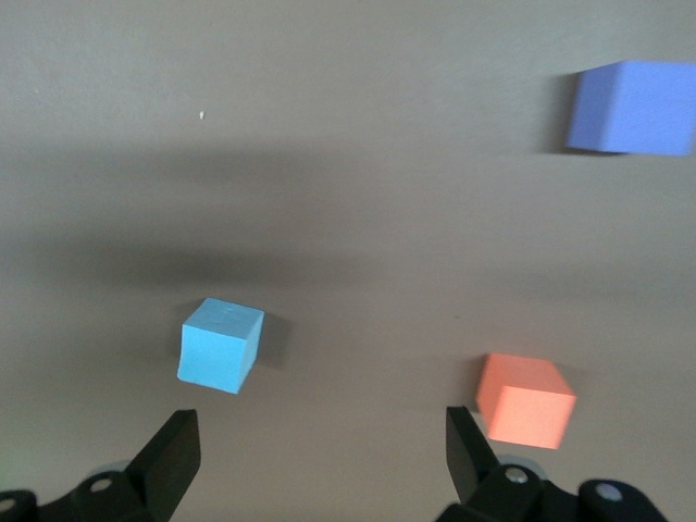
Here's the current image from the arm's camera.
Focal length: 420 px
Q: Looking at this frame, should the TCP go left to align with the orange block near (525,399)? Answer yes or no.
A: No.
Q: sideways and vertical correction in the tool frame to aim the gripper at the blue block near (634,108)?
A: Right by 20.8 cm, then up by 15.1 cm.
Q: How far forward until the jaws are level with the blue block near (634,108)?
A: Roughly 14.1 cm.
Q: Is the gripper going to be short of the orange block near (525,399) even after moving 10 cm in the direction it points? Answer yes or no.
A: Yes.
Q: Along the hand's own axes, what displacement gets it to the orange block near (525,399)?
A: Right by 16.9 cm, then down by 8.7 cm, then forward by 20.0 cm.
